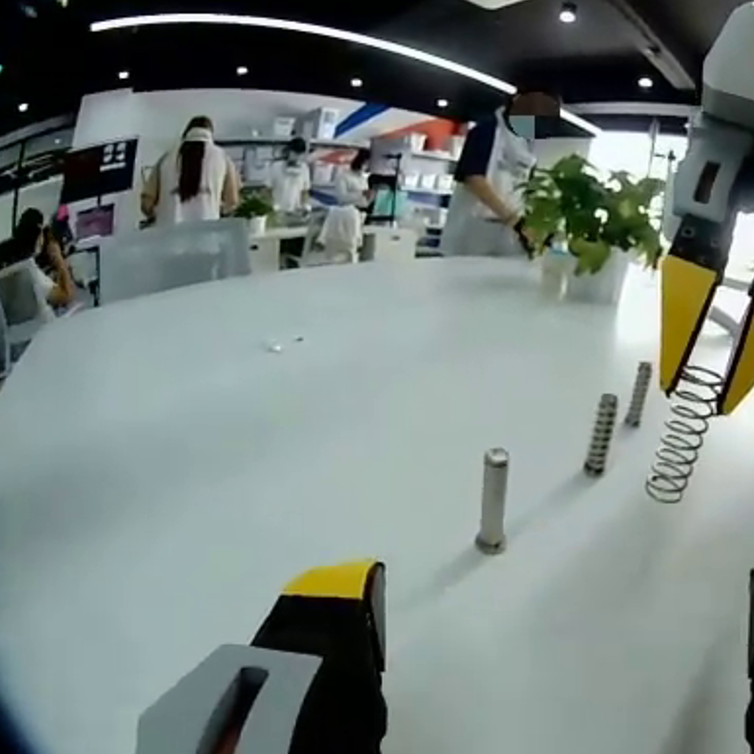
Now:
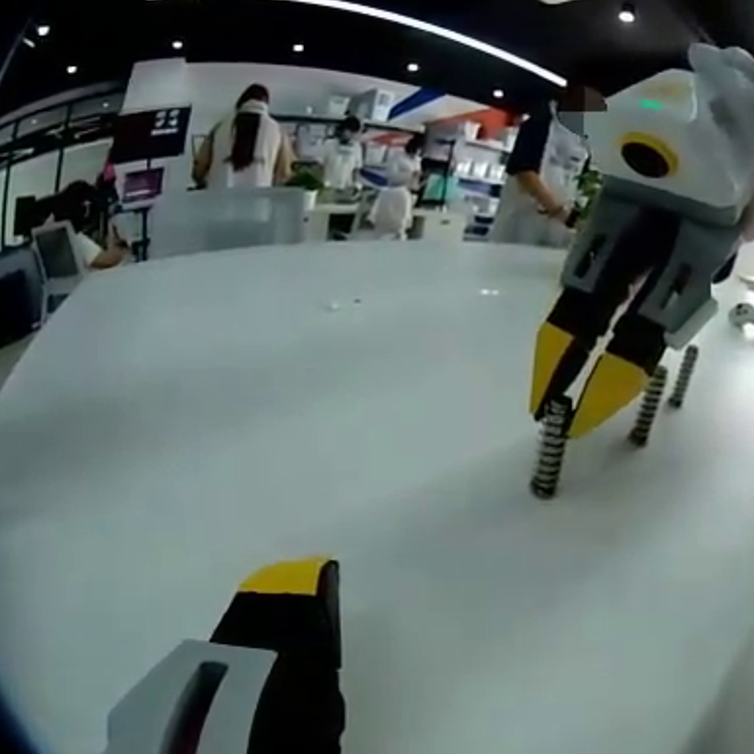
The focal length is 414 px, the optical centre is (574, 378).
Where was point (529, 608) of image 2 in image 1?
[488, 673]
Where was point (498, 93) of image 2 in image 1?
[442, 102]
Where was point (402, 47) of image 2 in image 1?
[345, 63]
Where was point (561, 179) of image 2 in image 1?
[508, 186]
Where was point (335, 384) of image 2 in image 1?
[279, 436]
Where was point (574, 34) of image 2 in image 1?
[516, 38]
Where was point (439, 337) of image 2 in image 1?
[384, 371]
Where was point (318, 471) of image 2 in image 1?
[265, 537]
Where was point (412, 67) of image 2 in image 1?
[355, 82]
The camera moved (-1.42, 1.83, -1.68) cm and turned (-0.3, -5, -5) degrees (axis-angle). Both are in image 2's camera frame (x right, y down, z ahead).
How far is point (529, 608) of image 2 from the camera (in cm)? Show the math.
Same point in image 1: (488, 673)
Lens distortion: too large to triangulate
Estimated depth ≈ 15.1 cm
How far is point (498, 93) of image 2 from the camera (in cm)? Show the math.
Same point in image 1: (442, 102)
Lens distortion: too large to triangulate
Estimated depth ≈ 446.5 cm
